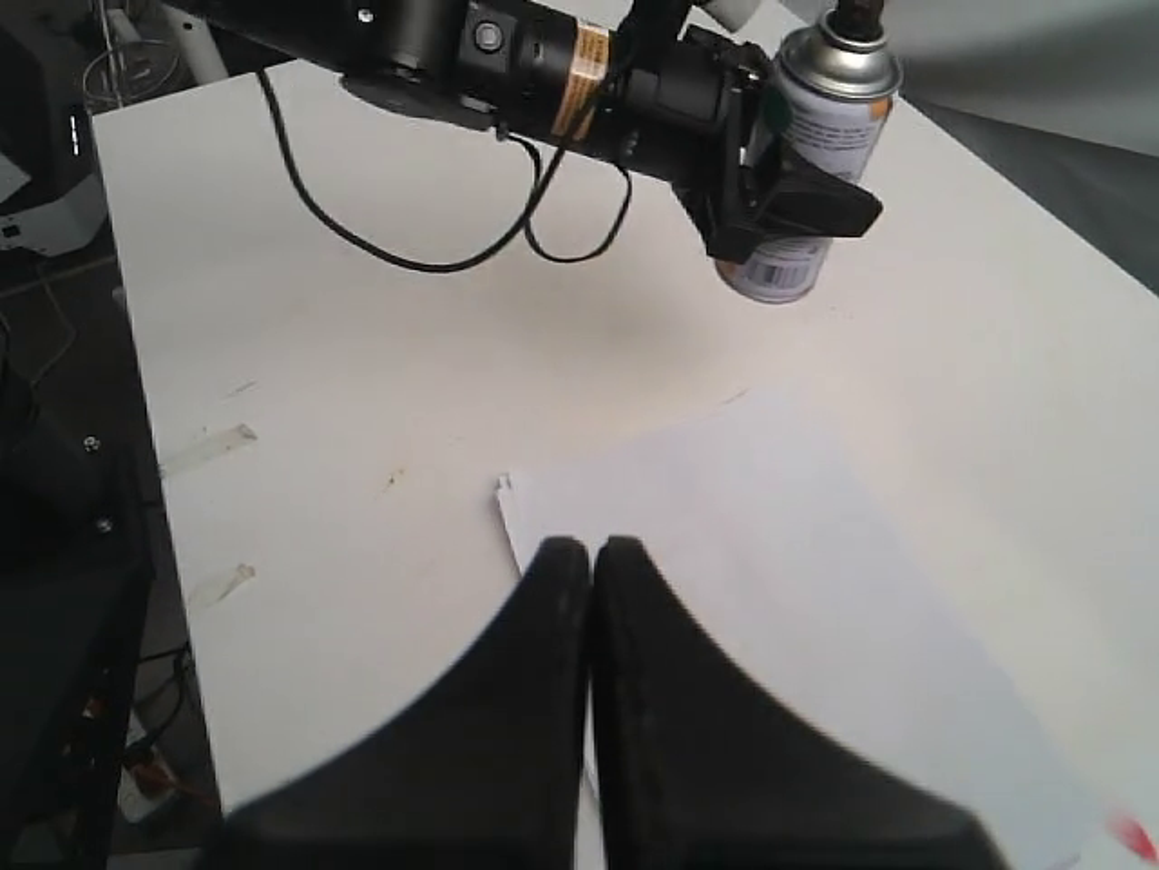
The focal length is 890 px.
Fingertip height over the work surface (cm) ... 37.8
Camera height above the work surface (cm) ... 49.1
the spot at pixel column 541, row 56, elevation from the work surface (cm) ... 27.8
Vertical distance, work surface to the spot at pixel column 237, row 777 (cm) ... 0.0
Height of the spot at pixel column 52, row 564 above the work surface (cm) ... 1.8
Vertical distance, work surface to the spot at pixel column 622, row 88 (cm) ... 26.1
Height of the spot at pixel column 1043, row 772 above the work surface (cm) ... 0.0
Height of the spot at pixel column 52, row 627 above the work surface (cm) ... 1.5
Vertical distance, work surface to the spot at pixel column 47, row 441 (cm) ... 8.3
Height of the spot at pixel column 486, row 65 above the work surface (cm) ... 27.9
